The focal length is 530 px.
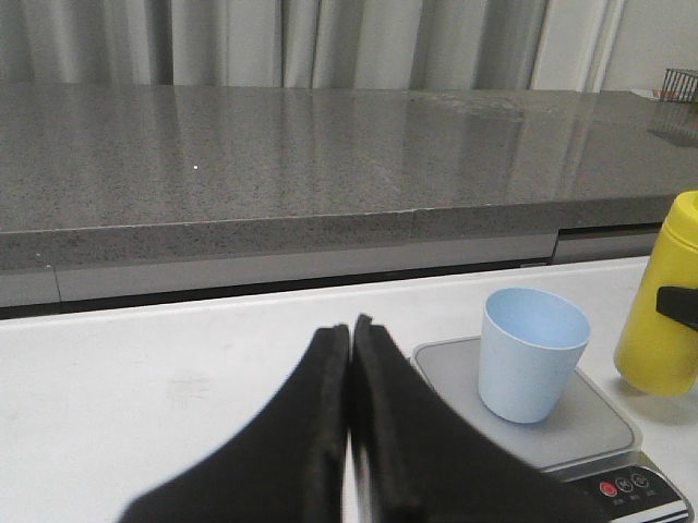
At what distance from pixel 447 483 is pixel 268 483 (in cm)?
2.1

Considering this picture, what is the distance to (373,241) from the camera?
59.6 cm

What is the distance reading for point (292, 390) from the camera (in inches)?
3.60

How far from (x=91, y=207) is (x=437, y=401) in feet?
1.756

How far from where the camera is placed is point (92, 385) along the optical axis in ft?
1.502

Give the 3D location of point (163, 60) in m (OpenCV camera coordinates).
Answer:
(-0.361, -0.342, 1.040)

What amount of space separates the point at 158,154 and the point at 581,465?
22.80 inches

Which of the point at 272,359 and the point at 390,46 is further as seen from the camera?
the point at 390,46

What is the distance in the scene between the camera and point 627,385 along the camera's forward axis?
504 millimetres

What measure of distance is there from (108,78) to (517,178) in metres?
0.811

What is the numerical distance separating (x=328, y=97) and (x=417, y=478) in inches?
40.69

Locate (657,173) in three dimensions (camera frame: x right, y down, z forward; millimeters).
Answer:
(438, -91, 770)

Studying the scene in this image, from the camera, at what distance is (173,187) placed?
59.8 centimetres

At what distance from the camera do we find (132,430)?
0.418 m

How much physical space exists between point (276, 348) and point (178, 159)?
0.300m

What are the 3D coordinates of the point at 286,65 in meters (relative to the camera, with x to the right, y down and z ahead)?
(-0.130, -0.352, 1.100)

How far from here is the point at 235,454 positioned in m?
0.069

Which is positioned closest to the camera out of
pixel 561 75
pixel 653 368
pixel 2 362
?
pixel 653 368

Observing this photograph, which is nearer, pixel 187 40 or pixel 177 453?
pixel 177 453

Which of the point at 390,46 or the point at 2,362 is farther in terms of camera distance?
the point at 390,46

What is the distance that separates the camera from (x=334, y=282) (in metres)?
0.625

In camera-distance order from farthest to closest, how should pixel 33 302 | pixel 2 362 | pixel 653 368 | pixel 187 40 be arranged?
pixel 187 40 → pixel 33 302 → pixel 2 362 → pixel 653 368

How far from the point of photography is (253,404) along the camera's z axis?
1.480ft
